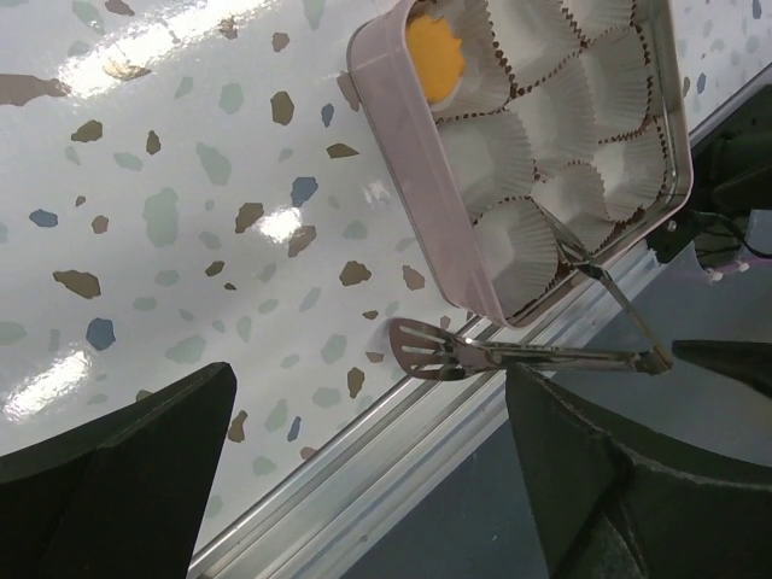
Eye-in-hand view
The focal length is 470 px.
### Sideways, where's the lilac rectangular plastic tray at pixel (381,69) compared to the fingertips? Roughly is fine.
It's 3 mm to the right.

### Let me know the depth of the lilac rectangular plastic tray at pixel (381,69). Roughly is fine.
I'd say 224 mm.

